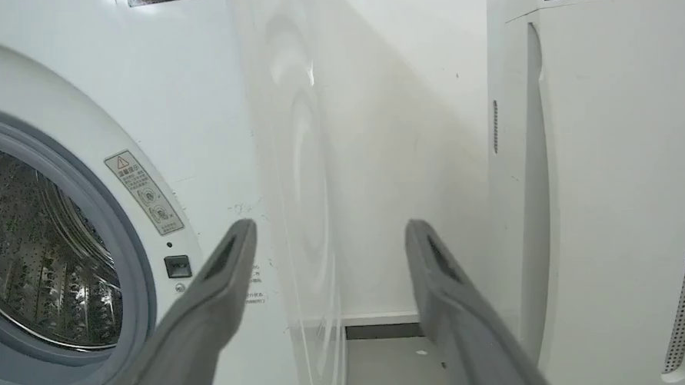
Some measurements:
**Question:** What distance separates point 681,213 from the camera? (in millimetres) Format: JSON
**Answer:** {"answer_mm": 452}

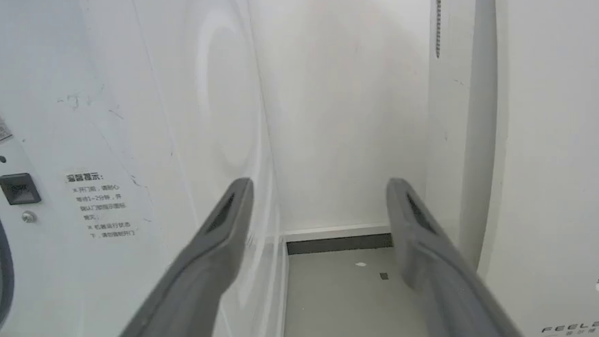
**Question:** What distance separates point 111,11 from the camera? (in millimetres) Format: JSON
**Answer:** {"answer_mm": 187}

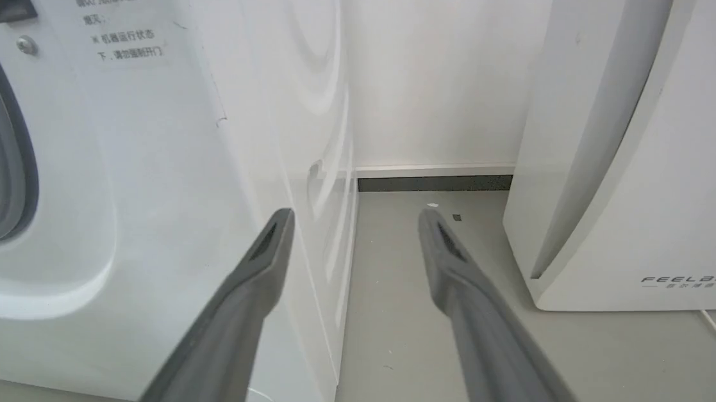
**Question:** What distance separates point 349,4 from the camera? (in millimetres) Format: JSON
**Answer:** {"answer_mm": 554}

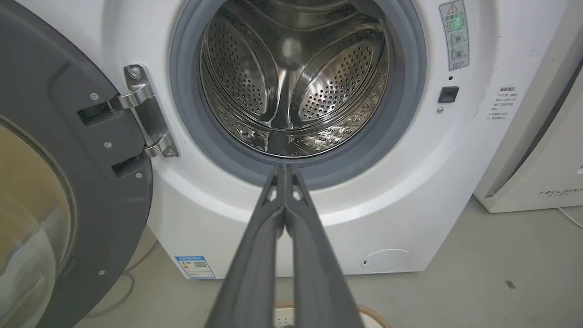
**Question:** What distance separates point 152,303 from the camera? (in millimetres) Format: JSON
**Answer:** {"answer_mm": 567}

